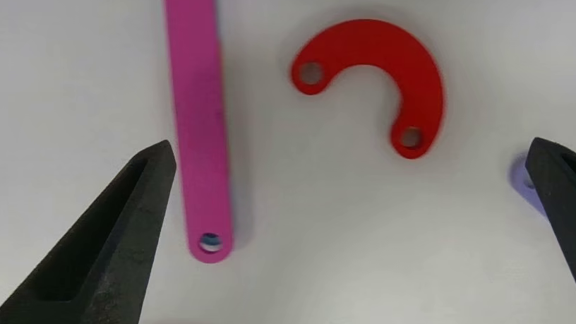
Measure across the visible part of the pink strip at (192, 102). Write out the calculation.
Real span ≈ 2.0 cm
Edges: (174, 104), (222, 100)
Apparent span = sqrt((222 - 174)^2 + (104 - 100)^2) = 48 px
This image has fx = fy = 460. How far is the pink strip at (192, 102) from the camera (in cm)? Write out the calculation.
Depth = focal length * real span / apparent span = 460 * 2.0 / 48 = 19.2 cm
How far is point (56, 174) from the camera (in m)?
0.202
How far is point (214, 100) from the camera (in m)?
0.188
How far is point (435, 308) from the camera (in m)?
0.211
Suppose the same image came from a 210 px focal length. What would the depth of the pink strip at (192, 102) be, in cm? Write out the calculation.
Depth = focal length * real span / apparent span = 210 * 2.0 / 48 = 8.8 cm
